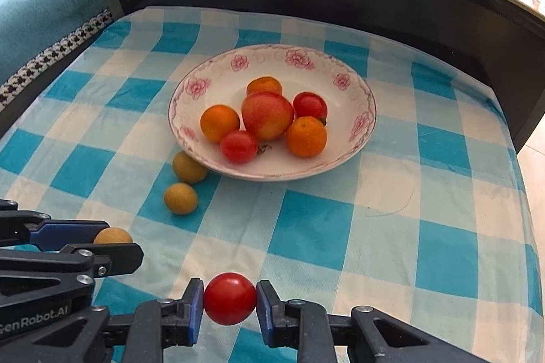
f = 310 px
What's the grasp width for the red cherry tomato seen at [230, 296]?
approx. 1.0 inches
